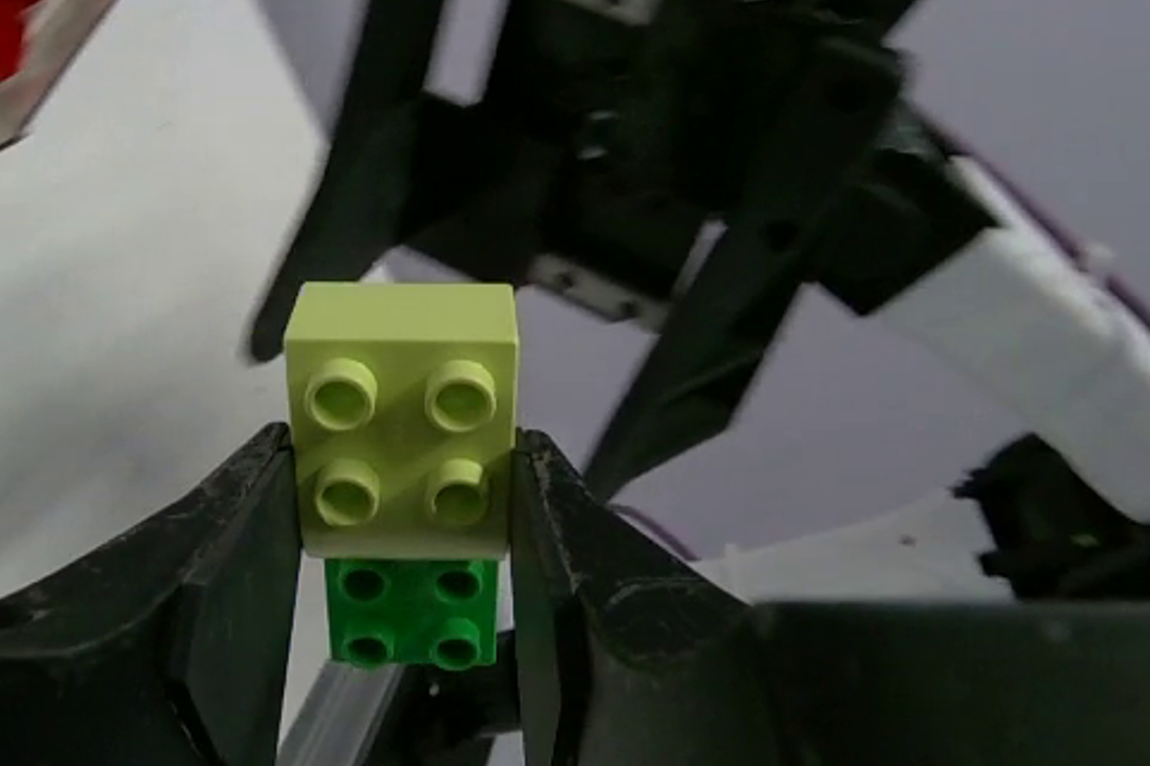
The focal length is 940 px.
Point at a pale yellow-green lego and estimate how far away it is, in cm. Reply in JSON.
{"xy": [402, 368], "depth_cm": 12.7}
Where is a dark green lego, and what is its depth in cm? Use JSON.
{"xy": [397, 609], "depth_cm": 15.0}
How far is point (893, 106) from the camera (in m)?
0.197
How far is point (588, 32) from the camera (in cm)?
24.6
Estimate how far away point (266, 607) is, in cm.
11.4
